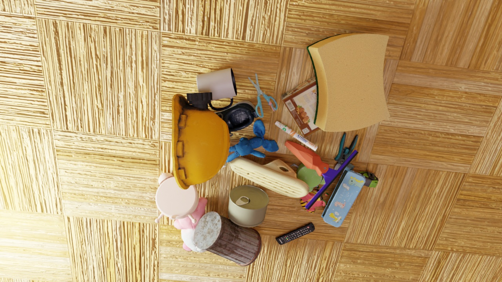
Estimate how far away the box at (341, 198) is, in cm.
115.8
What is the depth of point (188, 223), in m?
1.185
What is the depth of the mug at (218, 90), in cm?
101.1
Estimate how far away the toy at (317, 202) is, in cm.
119.6
